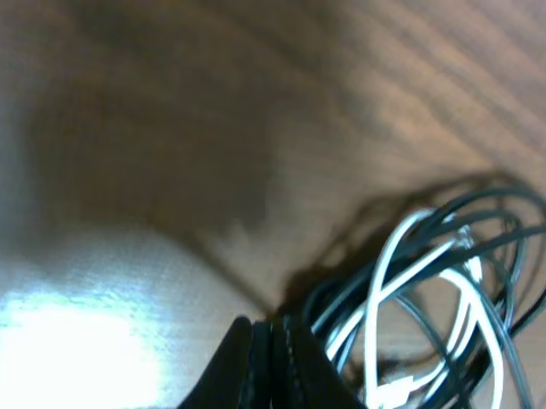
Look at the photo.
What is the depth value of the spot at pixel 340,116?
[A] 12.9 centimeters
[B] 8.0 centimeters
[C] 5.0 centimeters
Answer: [A]
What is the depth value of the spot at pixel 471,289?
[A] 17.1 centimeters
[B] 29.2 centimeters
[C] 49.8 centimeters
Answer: [A]
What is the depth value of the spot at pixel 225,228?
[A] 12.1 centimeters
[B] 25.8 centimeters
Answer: [A]
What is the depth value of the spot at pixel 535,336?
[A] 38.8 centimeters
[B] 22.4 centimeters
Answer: [B]
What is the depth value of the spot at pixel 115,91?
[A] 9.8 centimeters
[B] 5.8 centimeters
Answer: [A]
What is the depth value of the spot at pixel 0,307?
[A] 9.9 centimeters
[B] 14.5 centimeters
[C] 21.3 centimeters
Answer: [A]
